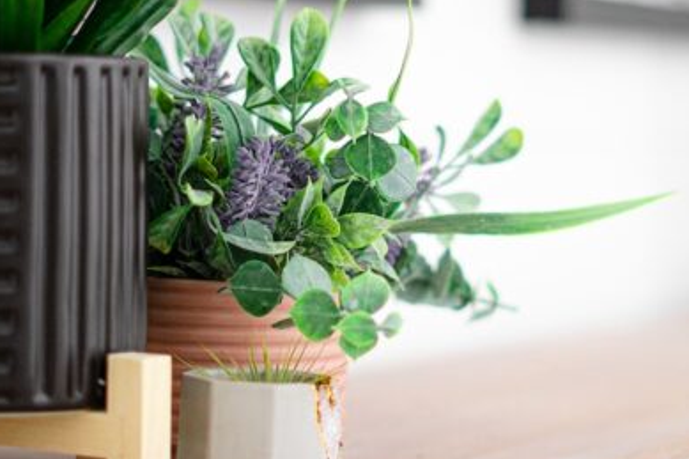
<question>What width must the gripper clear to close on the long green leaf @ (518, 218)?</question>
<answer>0.01m</answer>
